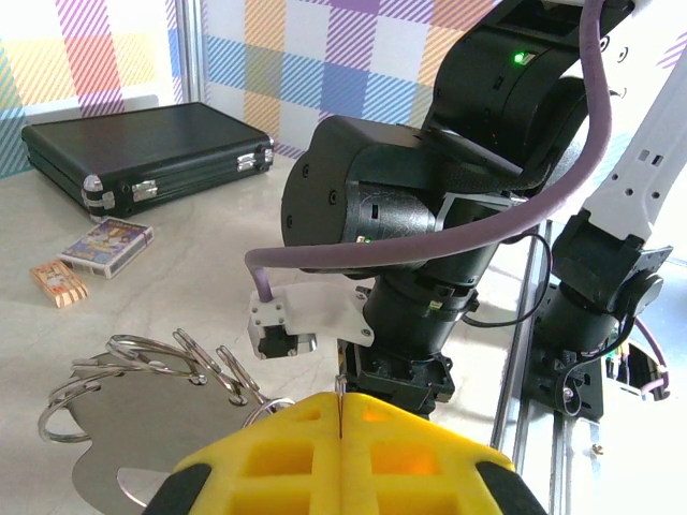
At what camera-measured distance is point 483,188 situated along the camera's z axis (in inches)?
7.25

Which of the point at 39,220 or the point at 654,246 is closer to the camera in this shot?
the point at 654,246

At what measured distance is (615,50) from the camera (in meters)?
0.17

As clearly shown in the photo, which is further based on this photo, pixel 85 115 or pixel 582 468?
pixel 85 115

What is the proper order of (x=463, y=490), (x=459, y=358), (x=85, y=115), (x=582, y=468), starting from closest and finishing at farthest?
(x=463, y=490) → (x=582, y=468) → (x=459, y=358) → (x=85, y=115)

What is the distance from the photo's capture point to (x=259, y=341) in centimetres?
25.4

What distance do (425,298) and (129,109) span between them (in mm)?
779

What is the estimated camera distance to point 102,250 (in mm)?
460

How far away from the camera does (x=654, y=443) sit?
1.213 ft

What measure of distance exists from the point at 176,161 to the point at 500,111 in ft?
1.60

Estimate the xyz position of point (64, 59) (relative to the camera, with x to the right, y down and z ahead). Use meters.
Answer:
(-0.426, -0.312, 0.651)

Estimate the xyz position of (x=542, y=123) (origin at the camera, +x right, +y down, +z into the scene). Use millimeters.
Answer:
(85, -56, 173)

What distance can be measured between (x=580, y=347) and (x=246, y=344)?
0.33m

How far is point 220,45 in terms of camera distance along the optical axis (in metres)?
0.84

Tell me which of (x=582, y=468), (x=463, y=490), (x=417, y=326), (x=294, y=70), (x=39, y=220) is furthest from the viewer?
(x=294, y=70)

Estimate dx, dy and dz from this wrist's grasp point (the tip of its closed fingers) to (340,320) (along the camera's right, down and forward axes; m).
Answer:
(0.001, 0.001, 0.156)

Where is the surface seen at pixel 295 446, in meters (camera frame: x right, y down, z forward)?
(-0.007, 0.032, 0.072)

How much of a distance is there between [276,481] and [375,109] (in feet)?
2.54

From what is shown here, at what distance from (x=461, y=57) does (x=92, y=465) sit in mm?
336

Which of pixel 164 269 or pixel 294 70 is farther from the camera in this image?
pixel 294 70

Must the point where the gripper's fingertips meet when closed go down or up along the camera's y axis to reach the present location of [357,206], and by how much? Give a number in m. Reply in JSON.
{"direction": "up", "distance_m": 0.056}

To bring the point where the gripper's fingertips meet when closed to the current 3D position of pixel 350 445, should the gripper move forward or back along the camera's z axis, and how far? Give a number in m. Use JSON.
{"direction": "back", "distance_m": 0.024}

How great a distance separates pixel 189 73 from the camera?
87.0 cm

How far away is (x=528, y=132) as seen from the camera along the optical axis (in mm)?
173

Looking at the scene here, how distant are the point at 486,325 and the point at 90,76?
73.1cm

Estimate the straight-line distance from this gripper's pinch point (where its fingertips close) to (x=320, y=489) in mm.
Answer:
35

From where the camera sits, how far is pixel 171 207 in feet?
1.92
